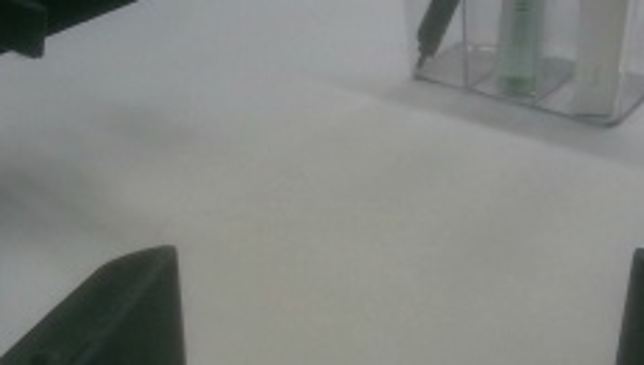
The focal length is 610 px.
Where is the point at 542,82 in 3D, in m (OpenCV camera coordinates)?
(0.111, -0.050, 0.305)

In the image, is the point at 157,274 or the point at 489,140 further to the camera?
the point at 489,140

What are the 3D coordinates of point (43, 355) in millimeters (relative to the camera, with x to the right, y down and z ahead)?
(-32, 20, 68)

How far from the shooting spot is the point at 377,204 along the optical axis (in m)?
0.273

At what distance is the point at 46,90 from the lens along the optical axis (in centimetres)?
44.6

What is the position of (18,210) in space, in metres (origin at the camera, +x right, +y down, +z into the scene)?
(-0.157, 0.015, 0.319)

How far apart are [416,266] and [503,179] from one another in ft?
0.222

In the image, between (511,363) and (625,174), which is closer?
(511,363)

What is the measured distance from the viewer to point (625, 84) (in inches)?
11.19

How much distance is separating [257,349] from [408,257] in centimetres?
7.0

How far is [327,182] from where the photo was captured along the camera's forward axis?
0.963 feet

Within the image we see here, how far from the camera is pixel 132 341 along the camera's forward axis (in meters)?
0.078

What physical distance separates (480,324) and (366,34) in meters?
0.278

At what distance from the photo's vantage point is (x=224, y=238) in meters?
0.271

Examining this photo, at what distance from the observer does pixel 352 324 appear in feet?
0.709

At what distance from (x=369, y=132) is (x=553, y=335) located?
16.1cm

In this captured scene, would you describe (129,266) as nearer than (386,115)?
Yes

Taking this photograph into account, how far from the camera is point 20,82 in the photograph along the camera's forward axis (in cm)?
46.6

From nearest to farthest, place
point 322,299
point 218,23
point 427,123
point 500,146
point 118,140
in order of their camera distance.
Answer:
point 322,299 → point 500,146 → point 427,123 → point 118,140 → point 218,23

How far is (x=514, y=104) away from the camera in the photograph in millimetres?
325

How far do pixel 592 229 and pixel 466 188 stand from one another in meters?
0.058

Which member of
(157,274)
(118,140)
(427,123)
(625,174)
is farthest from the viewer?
(118,140)

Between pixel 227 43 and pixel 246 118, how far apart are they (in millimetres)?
124
